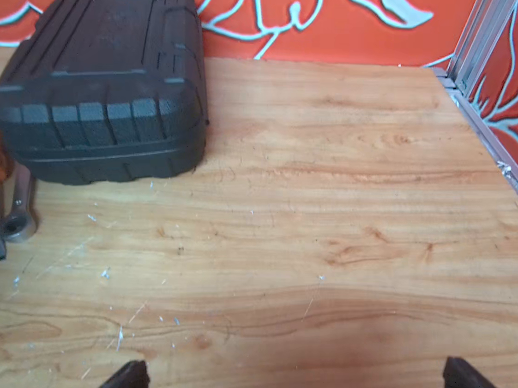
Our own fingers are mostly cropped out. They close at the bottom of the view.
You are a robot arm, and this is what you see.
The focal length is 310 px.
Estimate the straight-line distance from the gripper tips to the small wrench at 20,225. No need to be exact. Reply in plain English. About 0.23 m straight-line.
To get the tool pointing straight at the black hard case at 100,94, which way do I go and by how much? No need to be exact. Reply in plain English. That's 0.13 m to the left and 0.05 m up.
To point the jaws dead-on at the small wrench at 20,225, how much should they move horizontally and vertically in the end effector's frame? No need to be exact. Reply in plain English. The alignment correction needed for the small wrench at 20,225 in the gripper frame is 0.19 m to the left and 0.02 m down.
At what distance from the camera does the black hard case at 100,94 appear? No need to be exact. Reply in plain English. It's roughly 0.21 m from the lens.
